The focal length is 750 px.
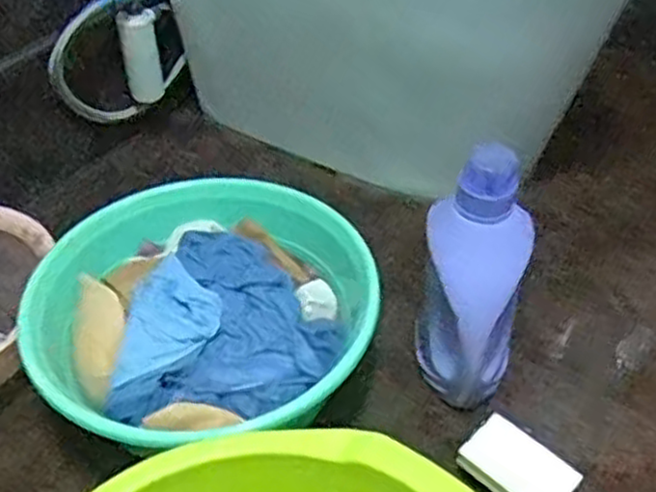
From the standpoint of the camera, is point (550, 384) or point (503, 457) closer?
point (503, 457)

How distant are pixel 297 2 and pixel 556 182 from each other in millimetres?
481

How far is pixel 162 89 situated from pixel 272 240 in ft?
1.259

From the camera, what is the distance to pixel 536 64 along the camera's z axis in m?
1.000

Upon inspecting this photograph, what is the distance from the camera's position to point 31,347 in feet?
2.483

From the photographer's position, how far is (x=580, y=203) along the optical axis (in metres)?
1.147

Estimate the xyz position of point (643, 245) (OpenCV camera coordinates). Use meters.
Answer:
(0.475, -0.001, 1.114)

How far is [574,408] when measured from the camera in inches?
34.19

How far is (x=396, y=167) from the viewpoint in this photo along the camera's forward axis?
1200mm

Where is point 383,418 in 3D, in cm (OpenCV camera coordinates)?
(6.4, 19.9, 86.2)

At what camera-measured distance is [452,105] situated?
1.084 meters

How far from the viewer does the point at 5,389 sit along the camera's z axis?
34.43 inches

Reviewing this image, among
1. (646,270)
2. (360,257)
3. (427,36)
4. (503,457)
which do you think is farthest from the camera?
(646,270)

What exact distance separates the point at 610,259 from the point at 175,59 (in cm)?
73.8

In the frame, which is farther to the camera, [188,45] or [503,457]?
[188,45]

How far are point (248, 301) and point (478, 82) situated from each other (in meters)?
0.454

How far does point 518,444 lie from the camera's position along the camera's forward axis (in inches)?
31.04

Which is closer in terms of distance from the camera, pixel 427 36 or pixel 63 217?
pixel 427 36

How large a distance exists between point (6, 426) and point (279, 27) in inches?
25.07

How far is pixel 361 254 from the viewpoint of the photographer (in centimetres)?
87.6

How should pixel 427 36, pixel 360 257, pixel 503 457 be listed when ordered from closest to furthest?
pixel 503 457 → pixel 360 257 → pixel 427 36

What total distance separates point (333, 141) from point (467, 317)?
528 mm

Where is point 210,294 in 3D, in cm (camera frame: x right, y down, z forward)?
(-13.8, 5.7, 87.9)
